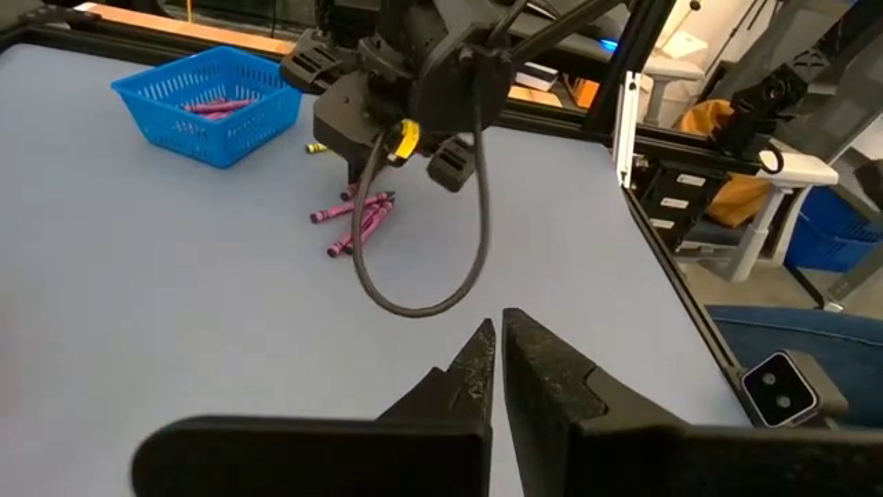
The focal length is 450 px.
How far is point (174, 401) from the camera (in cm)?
25.7
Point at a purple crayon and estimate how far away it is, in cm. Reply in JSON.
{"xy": [320, 216], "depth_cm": 39.6}
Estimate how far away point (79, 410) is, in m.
0.24
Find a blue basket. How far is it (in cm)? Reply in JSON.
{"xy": [228, 75], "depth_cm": 51.0}
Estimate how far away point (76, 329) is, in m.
0.28
